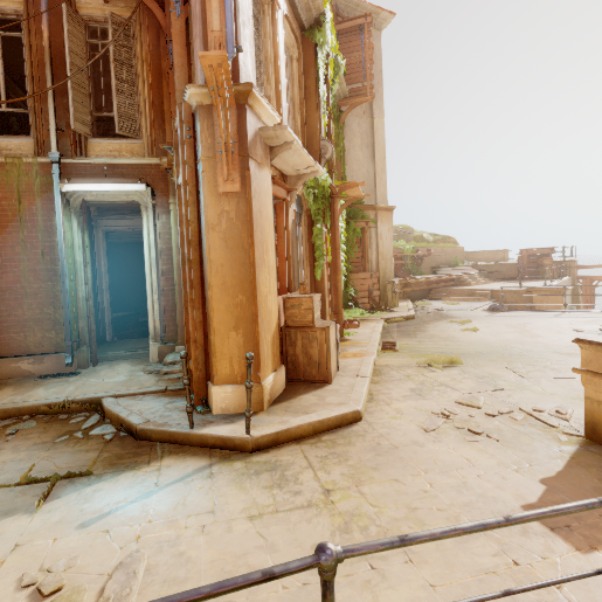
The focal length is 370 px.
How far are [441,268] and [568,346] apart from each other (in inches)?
710

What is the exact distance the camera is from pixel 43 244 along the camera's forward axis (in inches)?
291

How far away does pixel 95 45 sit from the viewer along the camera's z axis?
954 centimetres

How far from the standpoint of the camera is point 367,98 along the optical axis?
1473 centimetres

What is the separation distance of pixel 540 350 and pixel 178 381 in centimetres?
815

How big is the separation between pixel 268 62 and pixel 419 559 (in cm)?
849

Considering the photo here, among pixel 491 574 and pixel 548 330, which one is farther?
pixel 548 330

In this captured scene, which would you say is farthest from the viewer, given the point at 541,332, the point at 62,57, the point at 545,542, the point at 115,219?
the point at 541,332

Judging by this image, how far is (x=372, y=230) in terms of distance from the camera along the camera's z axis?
16.6 metres

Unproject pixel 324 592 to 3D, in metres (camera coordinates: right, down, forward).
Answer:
(0.09, 1.21, 1.63)

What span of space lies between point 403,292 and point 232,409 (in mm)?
16861

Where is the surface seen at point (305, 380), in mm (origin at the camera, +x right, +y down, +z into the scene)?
(53, 1373, 6674)

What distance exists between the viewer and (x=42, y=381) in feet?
23.4

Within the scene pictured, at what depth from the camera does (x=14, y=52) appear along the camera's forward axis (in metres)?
9.49

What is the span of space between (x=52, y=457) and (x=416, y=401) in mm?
5136

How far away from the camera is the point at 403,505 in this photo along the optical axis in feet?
11.7

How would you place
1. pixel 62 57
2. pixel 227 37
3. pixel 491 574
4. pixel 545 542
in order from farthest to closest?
pixel 62 57
pixel 227 37
pixel 545 542
pixel 491 574

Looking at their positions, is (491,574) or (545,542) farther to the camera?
(545,542)

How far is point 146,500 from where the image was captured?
143 inches

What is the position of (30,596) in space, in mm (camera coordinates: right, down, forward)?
(-1887, 2050, 2573)

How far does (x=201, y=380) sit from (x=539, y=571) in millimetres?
4172

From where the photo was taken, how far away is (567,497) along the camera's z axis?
3.66m

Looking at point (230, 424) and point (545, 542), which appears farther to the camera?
point (230, 424)
